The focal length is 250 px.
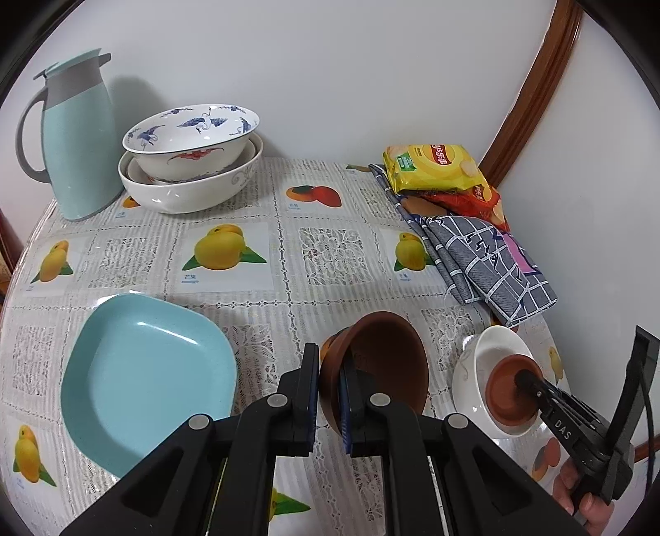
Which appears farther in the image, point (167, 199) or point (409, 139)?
point (409, 139)

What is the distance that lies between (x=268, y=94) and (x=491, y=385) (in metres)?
0.488

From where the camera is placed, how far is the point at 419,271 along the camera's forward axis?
0.323m

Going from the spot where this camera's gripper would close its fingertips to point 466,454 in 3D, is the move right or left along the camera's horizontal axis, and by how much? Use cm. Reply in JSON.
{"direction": "right", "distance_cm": 3.7}

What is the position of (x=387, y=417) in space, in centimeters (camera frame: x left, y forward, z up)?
(-1.9, 6.7, -3.9)

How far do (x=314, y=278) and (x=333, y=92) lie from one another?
329 millimetres

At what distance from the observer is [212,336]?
0.173 metres

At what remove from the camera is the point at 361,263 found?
0.301 meters

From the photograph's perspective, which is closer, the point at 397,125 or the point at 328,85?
the point at 328,85

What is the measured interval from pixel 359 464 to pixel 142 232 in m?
0.335

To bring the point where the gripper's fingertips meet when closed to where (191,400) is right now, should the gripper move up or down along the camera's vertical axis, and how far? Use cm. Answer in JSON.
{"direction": "down", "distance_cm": 5.1}

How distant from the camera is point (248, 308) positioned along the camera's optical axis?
0.229 meters

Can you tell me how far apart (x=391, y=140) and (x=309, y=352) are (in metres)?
0.491

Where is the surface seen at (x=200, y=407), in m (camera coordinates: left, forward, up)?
(0.095, 0.160, -0.091)

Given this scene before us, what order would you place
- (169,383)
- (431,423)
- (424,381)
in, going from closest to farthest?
(431,423) < (424,381) < (169,383)

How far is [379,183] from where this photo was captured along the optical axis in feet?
1.434

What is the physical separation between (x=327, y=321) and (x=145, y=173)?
0.281 metres

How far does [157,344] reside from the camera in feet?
0.563

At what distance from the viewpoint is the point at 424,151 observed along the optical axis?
38.1 centimetres

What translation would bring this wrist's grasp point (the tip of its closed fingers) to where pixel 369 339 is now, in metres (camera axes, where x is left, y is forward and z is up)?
(-0.024, 0.004, 0.006)

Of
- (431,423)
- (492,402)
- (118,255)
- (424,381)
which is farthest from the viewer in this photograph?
(118,255)

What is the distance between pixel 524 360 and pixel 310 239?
0.278 metres

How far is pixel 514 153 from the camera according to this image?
17.70 inches

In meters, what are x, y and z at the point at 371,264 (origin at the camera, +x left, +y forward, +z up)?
(-0.055, 0.305, 0.028)

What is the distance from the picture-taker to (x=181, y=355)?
6.85 inches

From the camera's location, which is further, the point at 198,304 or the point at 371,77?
the point at 371,77

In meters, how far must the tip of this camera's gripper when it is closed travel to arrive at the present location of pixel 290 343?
0.097
